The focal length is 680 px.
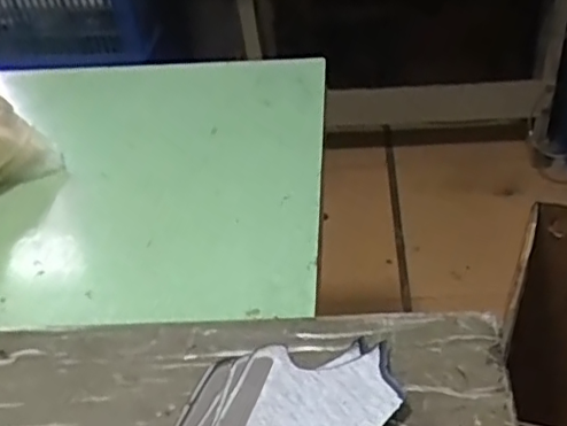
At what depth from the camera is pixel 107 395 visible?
19.12 inches

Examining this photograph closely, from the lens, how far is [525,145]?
1884 millimetres

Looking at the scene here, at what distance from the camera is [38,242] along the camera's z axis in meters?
0.675

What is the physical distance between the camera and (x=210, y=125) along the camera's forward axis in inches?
31.88

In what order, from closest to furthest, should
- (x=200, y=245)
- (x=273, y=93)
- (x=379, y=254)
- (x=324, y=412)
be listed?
(x=324, y=412)
(x=200, y=245)
(x=273, y=93)
(x=379, y=254)

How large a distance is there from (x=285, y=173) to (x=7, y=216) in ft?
0.941

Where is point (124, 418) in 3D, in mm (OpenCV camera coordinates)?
(-110, 142, 472)

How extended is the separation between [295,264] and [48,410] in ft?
0.799

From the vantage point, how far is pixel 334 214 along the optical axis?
1.717 m

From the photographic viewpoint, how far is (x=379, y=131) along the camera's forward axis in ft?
6.398

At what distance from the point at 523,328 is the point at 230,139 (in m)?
0.476

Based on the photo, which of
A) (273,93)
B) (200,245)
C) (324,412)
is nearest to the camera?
(324,412)

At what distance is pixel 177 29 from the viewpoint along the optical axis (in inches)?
66.66

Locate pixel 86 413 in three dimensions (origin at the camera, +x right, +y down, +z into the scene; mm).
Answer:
(-137, 140, 477)

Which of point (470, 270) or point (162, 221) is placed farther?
point (470, 270)

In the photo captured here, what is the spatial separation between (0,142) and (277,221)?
29.1cm

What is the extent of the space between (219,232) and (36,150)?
0.226 metres

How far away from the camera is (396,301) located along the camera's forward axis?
1549mm

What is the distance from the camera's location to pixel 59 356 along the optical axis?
0.510 meters

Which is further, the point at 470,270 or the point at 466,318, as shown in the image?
the point at 470,270

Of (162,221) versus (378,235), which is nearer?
(162,221)

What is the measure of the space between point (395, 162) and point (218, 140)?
113.8 cm

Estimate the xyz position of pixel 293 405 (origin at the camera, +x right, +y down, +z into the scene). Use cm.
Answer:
(0.6, 12.9, 44.7)
